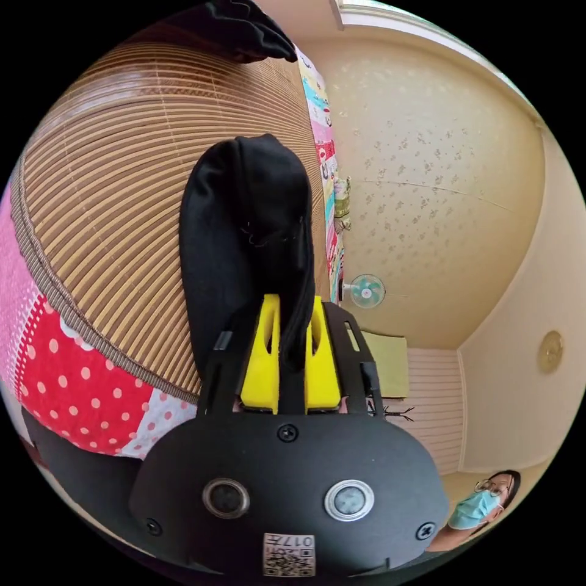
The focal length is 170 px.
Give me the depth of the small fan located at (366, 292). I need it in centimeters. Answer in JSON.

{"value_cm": 188.3}

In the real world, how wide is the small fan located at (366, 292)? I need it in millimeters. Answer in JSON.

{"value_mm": 408}

